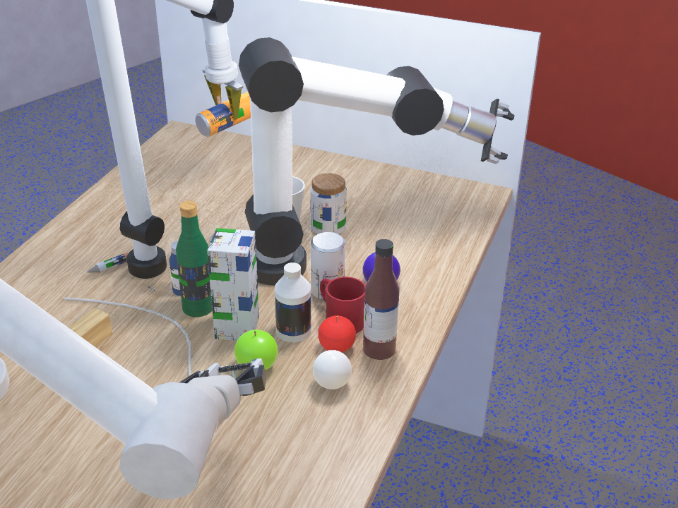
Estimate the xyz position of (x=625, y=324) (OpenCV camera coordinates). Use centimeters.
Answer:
(94.1, 23.3, 303.3)

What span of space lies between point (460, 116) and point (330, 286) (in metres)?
0.416

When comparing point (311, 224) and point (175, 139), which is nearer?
point (311, 224)

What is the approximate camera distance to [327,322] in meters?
1.645

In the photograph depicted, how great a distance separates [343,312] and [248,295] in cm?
17.9

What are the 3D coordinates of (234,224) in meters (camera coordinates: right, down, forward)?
(-0.228, -0.064, 2.008)

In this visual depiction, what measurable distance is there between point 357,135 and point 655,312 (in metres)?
1.417

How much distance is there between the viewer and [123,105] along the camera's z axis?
1628 millimetres

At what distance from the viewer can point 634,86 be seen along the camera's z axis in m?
3.600

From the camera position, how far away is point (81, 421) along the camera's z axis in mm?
1520

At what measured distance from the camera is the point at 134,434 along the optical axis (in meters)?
1.172

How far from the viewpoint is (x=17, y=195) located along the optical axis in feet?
11.970

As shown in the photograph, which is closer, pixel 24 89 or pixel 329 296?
pixel 329 296

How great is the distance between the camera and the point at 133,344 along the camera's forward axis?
5.509 feet

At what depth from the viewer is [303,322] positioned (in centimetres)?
167.0

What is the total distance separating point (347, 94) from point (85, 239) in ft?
2.198

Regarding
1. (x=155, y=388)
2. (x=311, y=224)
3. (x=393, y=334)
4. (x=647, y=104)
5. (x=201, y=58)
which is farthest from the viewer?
(x=647, y=104)

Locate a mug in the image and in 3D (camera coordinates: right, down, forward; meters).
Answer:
(345,292), at (0.011, 0.073, 1.740)
